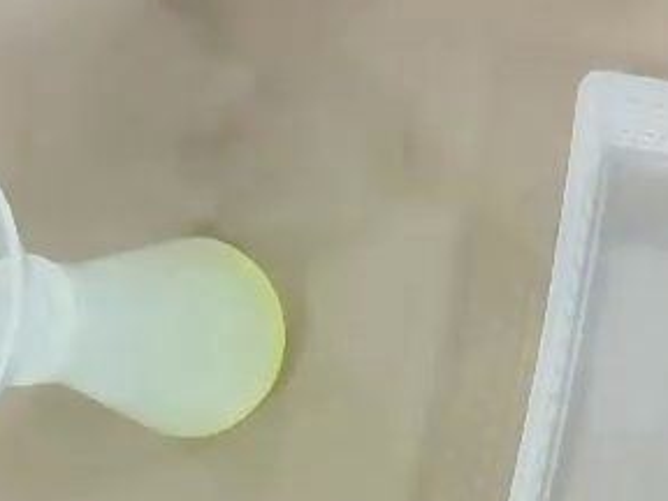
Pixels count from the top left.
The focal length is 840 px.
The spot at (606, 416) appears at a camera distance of 387 mm.
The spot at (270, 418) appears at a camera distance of 431 mm.
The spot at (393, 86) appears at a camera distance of 439 mm.
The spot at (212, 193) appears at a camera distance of 457 mm.
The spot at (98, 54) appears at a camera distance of 491 mm.
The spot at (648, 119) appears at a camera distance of 347 mm.
